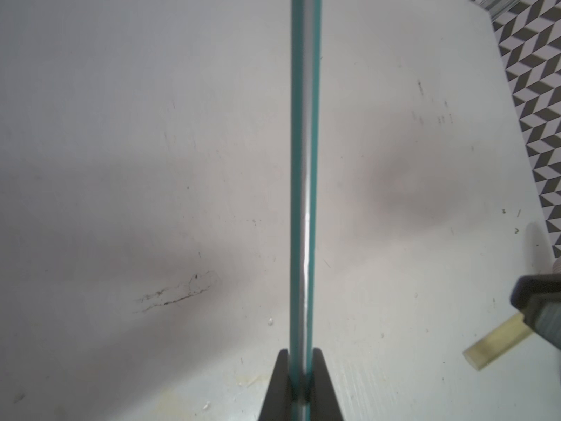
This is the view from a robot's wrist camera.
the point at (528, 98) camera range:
45.9 centimetres
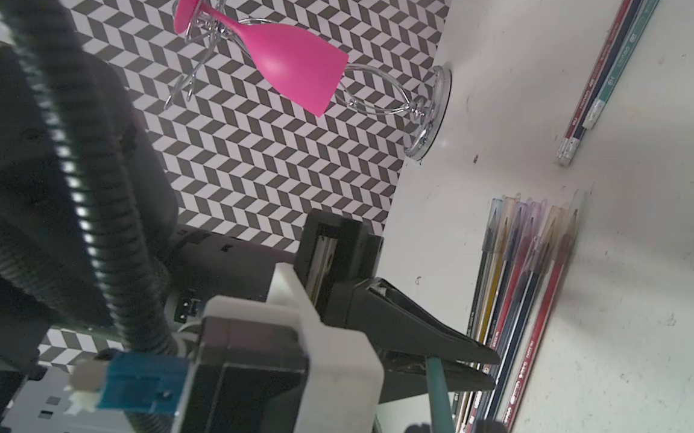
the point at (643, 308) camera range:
17.1 centimetres
